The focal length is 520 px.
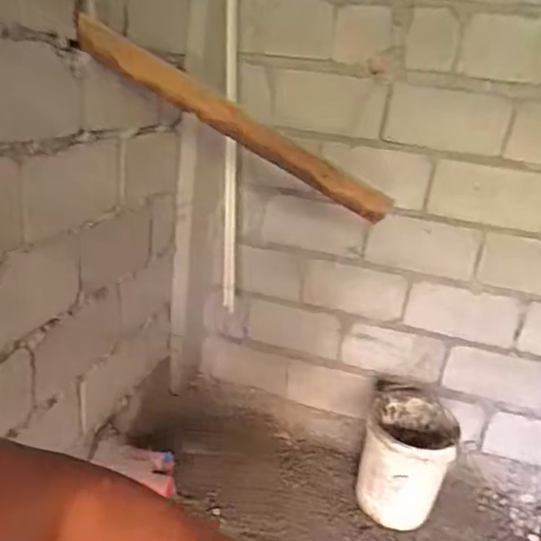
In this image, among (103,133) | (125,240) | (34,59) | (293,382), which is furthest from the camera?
(293,382)

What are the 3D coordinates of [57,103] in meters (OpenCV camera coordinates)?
(-0.500, -0.394, 1.243)

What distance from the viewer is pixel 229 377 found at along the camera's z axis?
88.87 inches

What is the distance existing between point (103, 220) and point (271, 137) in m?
0.551

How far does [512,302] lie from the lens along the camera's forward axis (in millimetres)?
1808

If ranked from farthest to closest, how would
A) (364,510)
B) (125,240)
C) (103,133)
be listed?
1. (364,510)
2. (125,240)
3. (103,133)

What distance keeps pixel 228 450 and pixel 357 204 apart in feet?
4.066

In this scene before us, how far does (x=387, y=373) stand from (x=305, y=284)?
18.90 inches

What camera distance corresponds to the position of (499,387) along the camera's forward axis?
1934 mm

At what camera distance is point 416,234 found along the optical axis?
182.1 centimetres

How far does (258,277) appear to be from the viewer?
2.078 metres

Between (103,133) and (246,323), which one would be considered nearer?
(103,133)

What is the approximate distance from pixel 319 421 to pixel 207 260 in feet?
2.589

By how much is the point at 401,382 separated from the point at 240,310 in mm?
705

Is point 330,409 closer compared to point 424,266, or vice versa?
point 424,266

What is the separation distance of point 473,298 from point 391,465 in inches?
26.16

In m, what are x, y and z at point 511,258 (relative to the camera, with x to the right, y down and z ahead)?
(0.831, -0.042, 1.771)

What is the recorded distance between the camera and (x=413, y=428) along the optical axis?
1.828 m

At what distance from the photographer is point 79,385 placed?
56.91 inches

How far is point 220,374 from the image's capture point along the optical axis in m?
2.260

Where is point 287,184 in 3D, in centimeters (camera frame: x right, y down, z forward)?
(6.1, -30.9, 187.9)

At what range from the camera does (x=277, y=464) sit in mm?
1948

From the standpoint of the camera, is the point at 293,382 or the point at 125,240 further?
the point at 293,382
